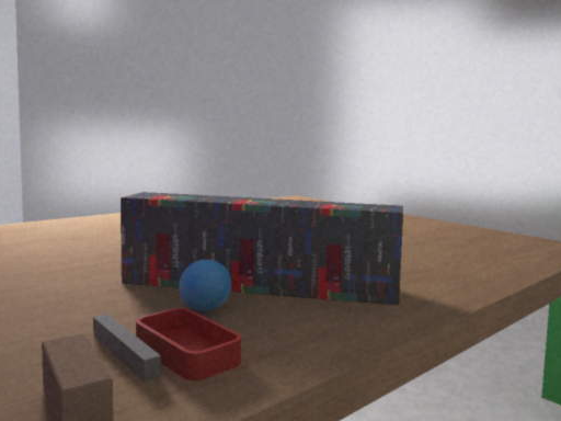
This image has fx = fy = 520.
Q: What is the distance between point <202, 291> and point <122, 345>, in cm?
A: 8 centimeters
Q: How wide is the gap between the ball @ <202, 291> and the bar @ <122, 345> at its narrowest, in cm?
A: 5 centimeters
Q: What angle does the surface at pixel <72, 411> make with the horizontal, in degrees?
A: 90 degrees
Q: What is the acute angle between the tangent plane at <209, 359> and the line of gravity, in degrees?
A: 0 degrees
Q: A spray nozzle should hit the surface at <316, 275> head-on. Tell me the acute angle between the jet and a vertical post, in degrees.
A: 90 degrees
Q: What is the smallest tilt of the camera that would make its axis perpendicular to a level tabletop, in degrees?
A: 81 degrees
